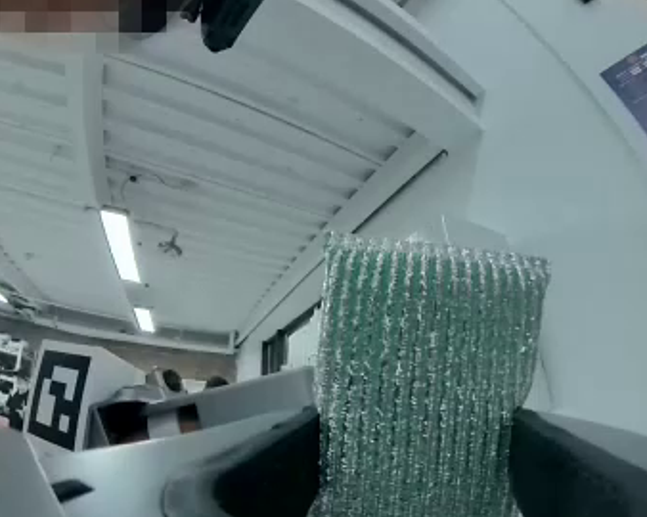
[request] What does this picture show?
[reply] A gripper with dark fingers holds a shiny green and silver ribbed scrubbing pad up in a room with a white ceiling.
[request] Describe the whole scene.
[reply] A sparkly green scouring pad is held between two dark gripper fingers in the foreground. Behind it is a room with pale walls, a ribbed white ceiling and lit rectangular lights. A black and white patterned marker is on the left, and part of a dark poster shows at the upper right.
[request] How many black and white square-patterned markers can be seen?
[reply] One
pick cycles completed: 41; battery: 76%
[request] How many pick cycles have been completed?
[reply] 41 pick cycles
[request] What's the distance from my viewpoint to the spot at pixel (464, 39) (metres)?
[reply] 1.6 m
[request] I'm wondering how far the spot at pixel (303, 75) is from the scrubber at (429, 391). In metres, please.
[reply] 1.7 m
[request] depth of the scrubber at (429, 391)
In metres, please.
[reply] 0.1 m
